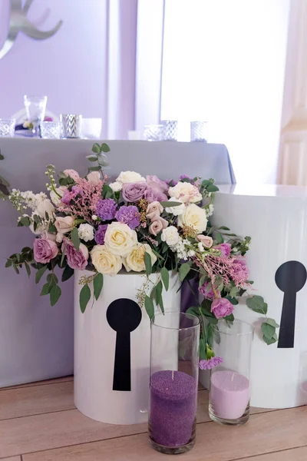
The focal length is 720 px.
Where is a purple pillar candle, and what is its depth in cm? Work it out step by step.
Position in the image: (173, 407)
Endpoints: (171, 446), (173, 371)
Size in pixels = √((173 − 171)² + (446 − 371)²) = 75 px
Actual size ≈ 16.8 cm
Depth = focal length × actual size ÷ size in pixels = 720 × 16.8 ÷ 75 = 161.3 cm
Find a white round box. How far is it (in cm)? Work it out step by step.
Position in the image: (104, 346)
Endpoints: (106, 421), (126, 273)
Size in pixels = √((126 − 106)² + (421 − 273)²) = 149 px
Actual size ≈ 36.1 cm
Depth = focal length × actual size ÷ size in pixels = 720 × 36.1 ÷ 149 = 174.4 cm
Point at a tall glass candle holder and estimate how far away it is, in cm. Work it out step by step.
Position in the image: (173, 381)
Endpoints: (171, 453), (176, 312)
Size in pixels = √((176 − 171)² + (453 − 312)²) = 141 px
Actual size ≈ 32.3 cm
Depth = focal length × actual size ÷ size in pixels = 720 × 32.3 ÷ 141 = 164.9 cm
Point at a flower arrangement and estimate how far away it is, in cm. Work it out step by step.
Position in the image: (137, 240)
Endpoints: (11, 196), (266, 304)
Size in pixels = √((266 − 11)² + (304 − 196)²) = 277 px
Actual size ≈ 65.4 cm
Depth = focal length × actual size ÷ size in pixels = 720 × 65.4 ÷ 277 = 170.0 cm
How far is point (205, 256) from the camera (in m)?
1.692
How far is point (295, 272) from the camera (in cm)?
180.2
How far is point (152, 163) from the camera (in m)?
2.065
